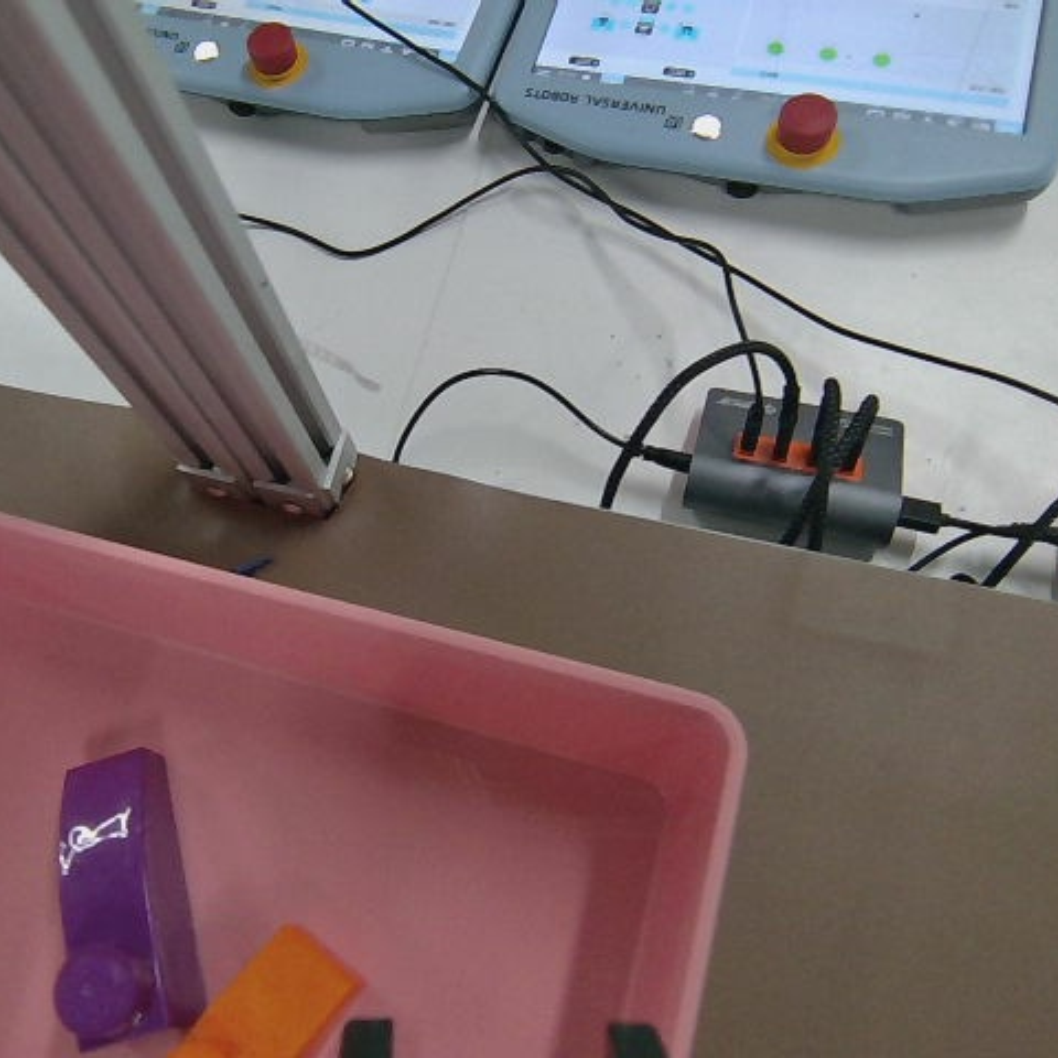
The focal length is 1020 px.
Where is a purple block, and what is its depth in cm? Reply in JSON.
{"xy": [126, 904], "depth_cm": 33.1}
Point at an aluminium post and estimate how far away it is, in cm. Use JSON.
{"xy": [84, 219], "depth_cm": 25.2}
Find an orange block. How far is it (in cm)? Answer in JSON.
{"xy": [272, 1003], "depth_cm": 32.0}
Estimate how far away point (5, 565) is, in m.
0.370
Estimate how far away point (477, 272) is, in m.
0.579
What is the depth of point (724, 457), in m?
0.479
